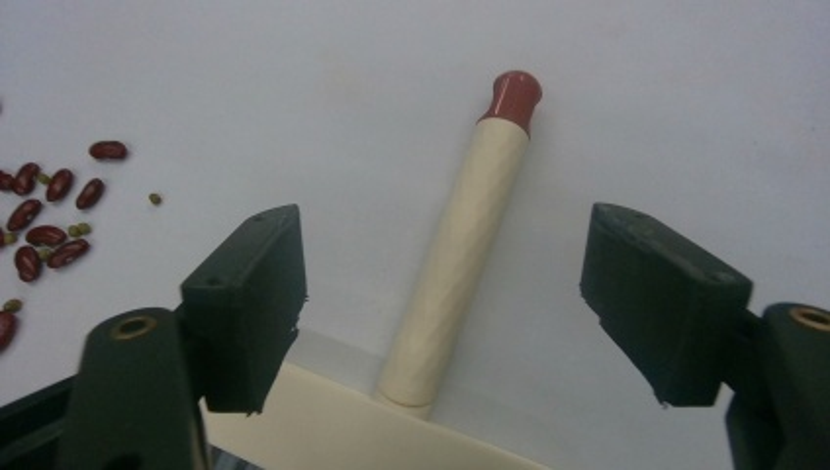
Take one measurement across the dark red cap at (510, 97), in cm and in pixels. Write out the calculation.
Real size ≈ 1.9 cm
Edges: (493, 91), (535, 106)
Size in the image = √((535 − 493)² + (106 − 91)²) = 45 px
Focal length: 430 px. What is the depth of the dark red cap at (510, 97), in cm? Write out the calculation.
Depth = focal length × real size ÷ size in the image = 430 × 1.9 ÷ 45 = 18.2 cm
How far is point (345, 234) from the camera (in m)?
0.178
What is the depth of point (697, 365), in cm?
7.1
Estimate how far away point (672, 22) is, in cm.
21.9
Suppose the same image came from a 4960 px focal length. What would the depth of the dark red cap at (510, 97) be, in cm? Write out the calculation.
Depth = focal length × real size ÷ size in the image = 4960 × 1.9 ÷ 45 = 209.4 cm
